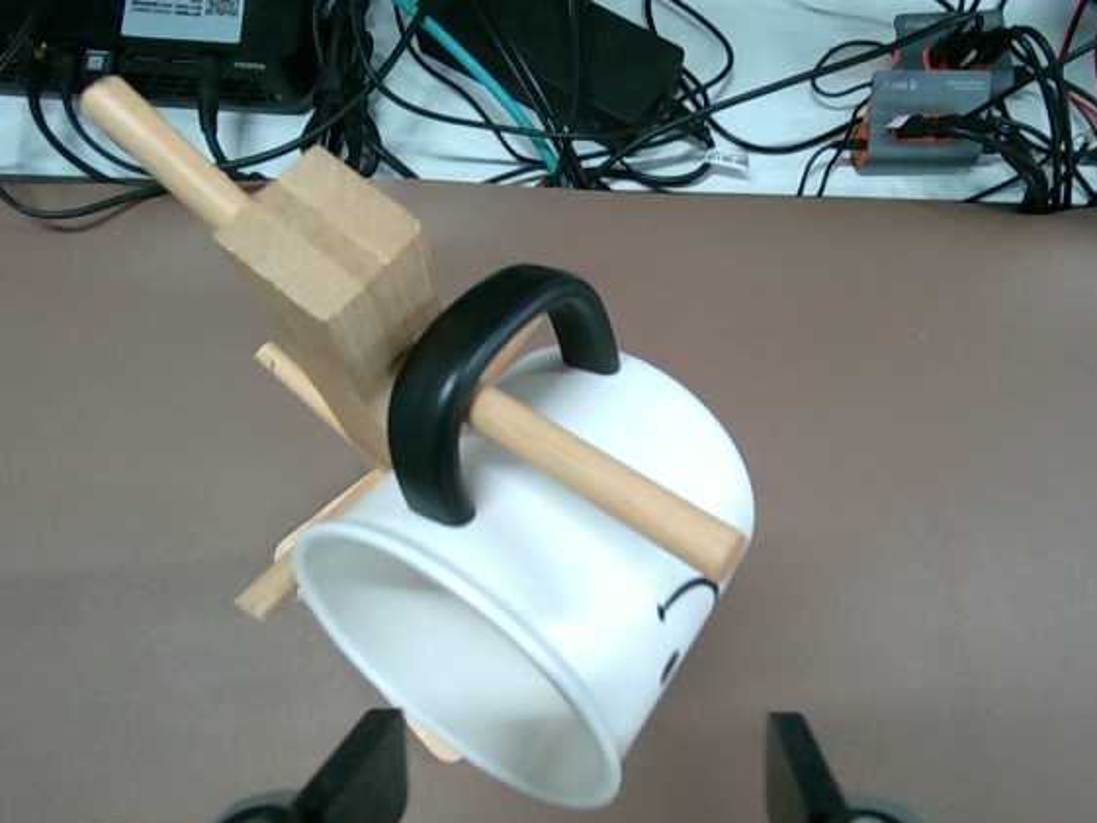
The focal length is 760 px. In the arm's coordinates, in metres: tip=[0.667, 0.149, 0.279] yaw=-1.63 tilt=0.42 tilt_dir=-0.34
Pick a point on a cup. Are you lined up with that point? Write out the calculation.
Cup: pixel (566, 558)
Going straight down, the gripper lands at: (579, 759)
Error right in the picture ≈ -0.005 m
Error up in the picture ≈ 0.043 m
Picture right, in the arm's axes = (cos(yaw), sin(yaw)) = (cos(-1.63), sin(-1.63)) = (-0.059, -0.998)
Picture up, in the arm's axes = (-sin(yaw), cos(yaw)) = (0.998, -0.059)
Move = error right * picture right + error up * picture up = -0.005 * (-0.059, -0.998) + 0.043 * (0.998, -0.059) = (0.043, 0.002) m
New position = tip + move = (0.667, 0.149) + (0.043, 0.002) = (0.710, 0.151) m
Length of the move = sqrt(0.043^2 + 0.002^2) = 0.043 m
Lined up (within 0.02 m)? 0.043 >= 0.02, so no
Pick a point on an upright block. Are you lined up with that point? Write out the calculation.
Upright block: pixel (333, 274)
Going straight down, the gripper lands at: (579, 759)
Error right in the picture ≈ -0.045 m
Error up in the picture ≈ 0.079 m
Picture right, in the arm's axes = (cos(yaw), sin(yaw)) = (cos(-1.63), sin(-1.63)) = (-0.059, -0.998)
Picture up, in the arm's axes = (-sin(yaw), cos(yaw)) = (0.998, -0.059)
Move = error right * picture right + error up * picture up = -0.045 * (-0.059, -0.998) + 0.079 * (0.998, -0.059) = (0.081, 0.040) m
New position = tip + move = (0.667, 0.149) + (0.081, 0.040) = (0.748, 0.189) m
Length of the move = sqrt(0.081^2 + 0.040^2) = 0.090 m
Lined up (within 0.02 m)? 0.090 >= 0.02, so no
